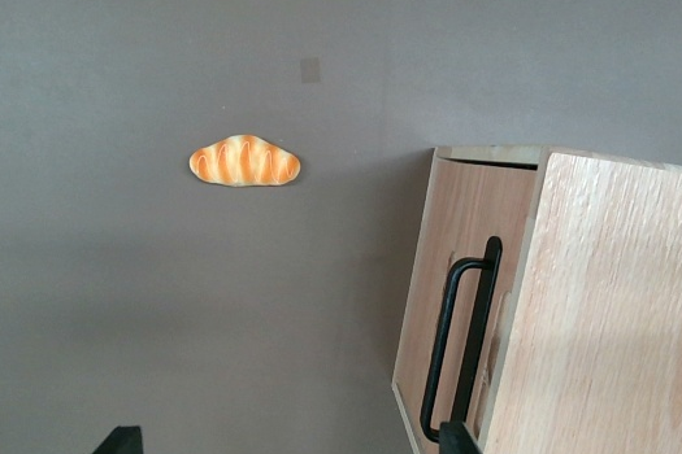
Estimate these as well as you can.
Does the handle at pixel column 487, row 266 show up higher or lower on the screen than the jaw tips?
higher
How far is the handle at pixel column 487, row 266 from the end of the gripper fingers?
28.8 centimetres
